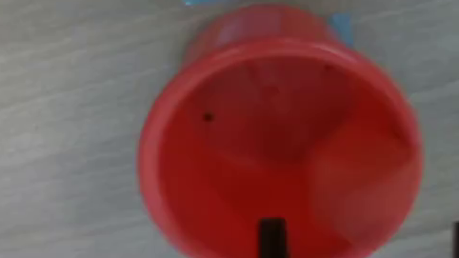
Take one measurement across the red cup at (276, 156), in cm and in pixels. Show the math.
Actual span ≈ 9.4 cm
Edge pixels: (178, 73), (380, 245)
Span in the image = sqrt((380 - 178)^2 + (245 - 73)^2) = 265 px
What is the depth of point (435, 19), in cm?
25.6
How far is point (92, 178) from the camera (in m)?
0.28
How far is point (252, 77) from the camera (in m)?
0.25
